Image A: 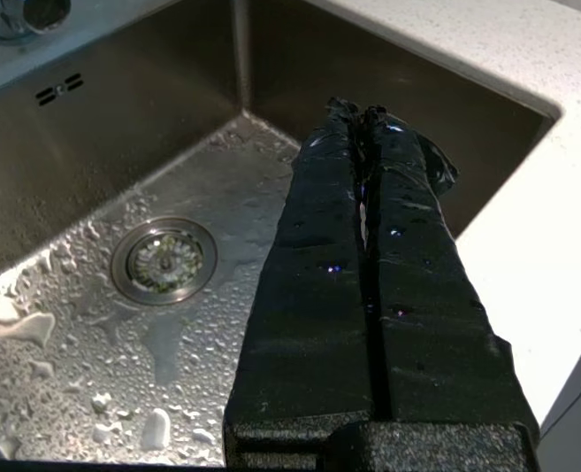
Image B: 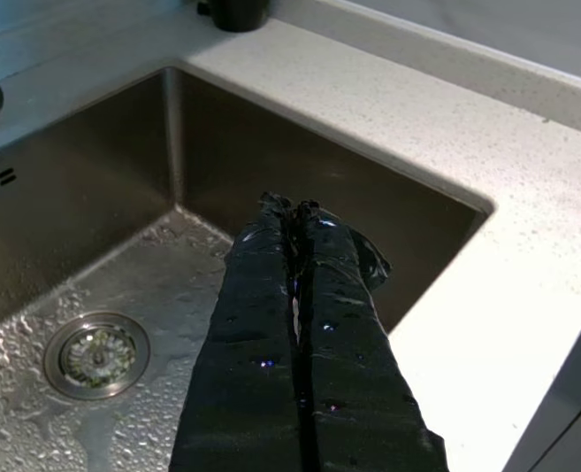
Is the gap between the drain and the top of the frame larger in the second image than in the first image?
yes
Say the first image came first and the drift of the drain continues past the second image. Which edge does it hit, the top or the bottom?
the bottom
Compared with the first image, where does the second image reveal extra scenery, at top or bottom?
top
